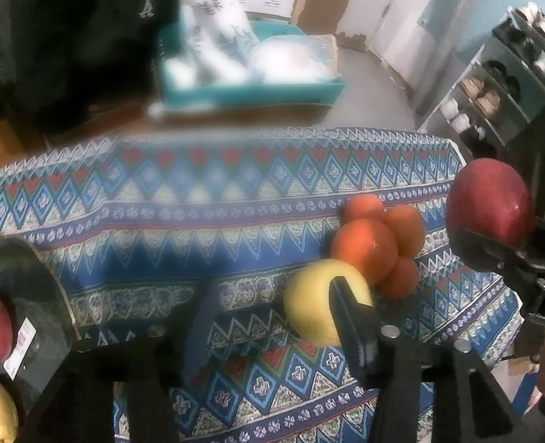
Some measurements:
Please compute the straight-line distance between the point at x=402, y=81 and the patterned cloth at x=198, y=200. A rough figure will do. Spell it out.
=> one hundred seventy-three centimetres
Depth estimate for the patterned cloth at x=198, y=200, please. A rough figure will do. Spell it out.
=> twenty-five centimetres
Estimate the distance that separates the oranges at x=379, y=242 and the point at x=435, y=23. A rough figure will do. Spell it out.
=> one hundred sixty-eight centimetres
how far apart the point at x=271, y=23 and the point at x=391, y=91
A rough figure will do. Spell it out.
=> one hundred eleven centimetres
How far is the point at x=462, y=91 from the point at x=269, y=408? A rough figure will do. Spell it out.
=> one hundred twenty-eight centimetres
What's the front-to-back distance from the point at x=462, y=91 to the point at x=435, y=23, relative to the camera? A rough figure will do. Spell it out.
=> seventeen centimetres
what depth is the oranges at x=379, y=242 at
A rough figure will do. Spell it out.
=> twenty-two centimetres
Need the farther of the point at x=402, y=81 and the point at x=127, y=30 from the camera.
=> the point at x=402, y=81
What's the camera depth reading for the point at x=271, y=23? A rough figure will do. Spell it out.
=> fifty-one centimetres
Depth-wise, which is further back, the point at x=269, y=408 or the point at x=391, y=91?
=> the point at x=391, y=91
